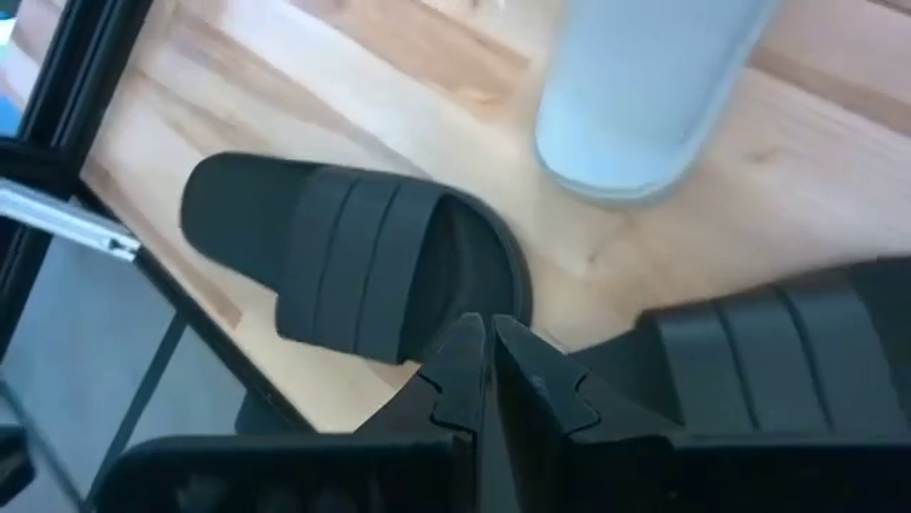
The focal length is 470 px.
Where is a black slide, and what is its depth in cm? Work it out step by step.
Position in the image: (385, 254)
Opposite edges: (342, 350), (369, 172)
Apparent span = √((369 − 342)² + (350 − 172)²) = 180 px
True span ≈ 9.8 cm
Distance = focal length × true span ÷ apparent span = 470 × 9.8 ÷ 180 = 25.6 cm
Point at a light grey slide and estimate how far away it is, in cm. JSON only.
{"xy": [649, 56], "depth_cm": 23.2}
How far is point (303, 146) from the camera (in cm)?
32.5
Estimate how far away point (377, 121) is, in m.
0.302
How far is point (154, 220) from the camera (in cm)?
38.6
